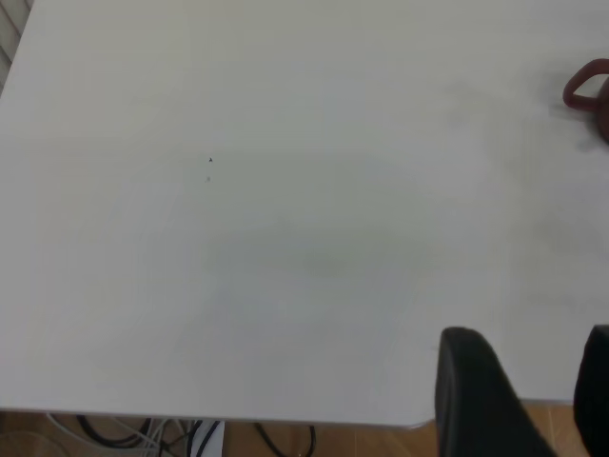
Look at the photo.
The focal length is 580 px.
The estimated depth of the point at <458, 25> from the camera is 61.0 centimetres.
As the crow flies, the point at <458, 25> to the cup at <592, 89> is 14.9 centimetres.
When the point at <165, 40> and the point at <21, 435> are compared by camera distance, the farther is the point at <21, 435>.
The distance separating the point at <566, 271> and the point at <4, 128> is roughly 51.9 centimetres.
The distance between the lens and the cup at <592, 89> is 55.9 centimetres.
